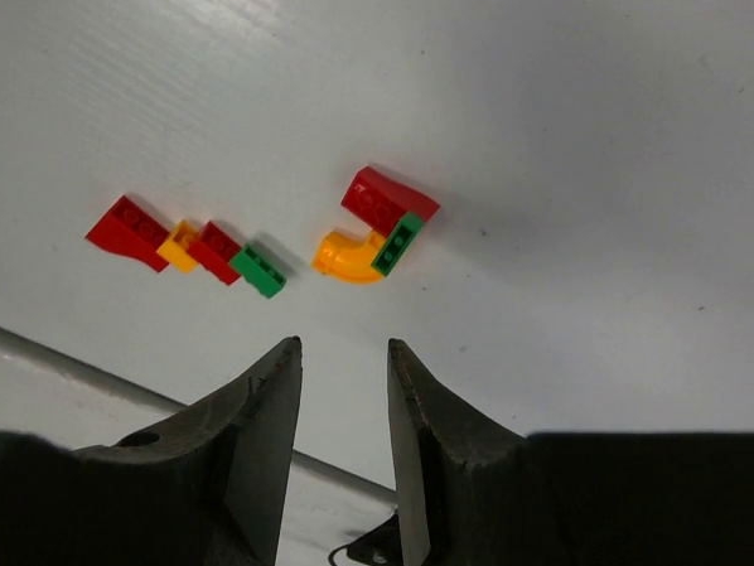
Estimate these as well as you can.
If the frame stays fixed, which way must the picture move to put the green brick near (247, 261) in the centre, left or right? Return JSON. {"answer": "right"}
To crop this photo so the green brick near (247, 261) is cut out but the red lego near (125, 232) stays in, which side should be trimmed: right or left? Return JSON. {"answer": "right"}
